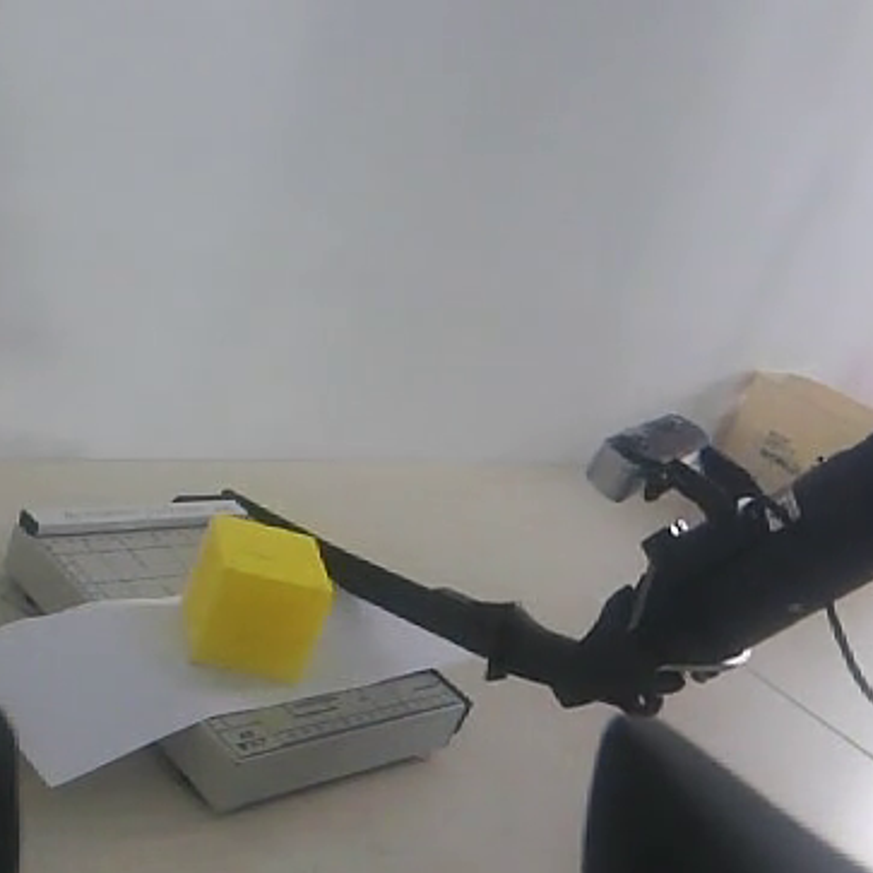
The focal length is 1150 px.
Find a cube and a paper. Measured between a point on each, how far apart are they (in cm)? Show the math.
Cube: pixel (260, 588), depth: about 59.4 cm
Paper: pixel (94, 684), depth: about 57.4 cm
Difference across the image: about 9.4 cm
Depth difference = 59.4 - 57.4 = 2.0 cm
Total distance = sqrt(difference across the image^2 + depth difference^2) = sqrt(9.4^2 + 2.0^2) = 9.6 cm
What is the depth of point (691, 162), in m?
1.12
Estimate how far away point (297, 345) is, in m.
0.94
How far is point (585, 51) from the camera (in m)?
0.95
